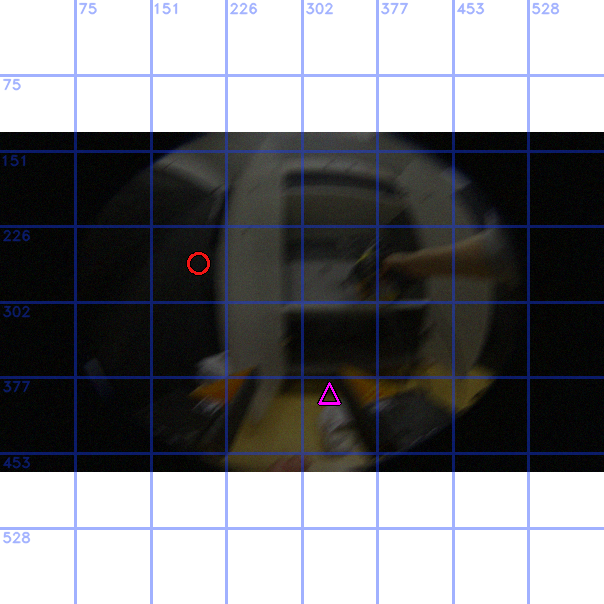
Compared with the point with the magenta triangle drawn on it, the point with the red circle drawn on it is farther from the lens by 32.1cm.
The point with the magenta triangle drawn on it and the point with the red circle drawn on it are 106.8cm apart.
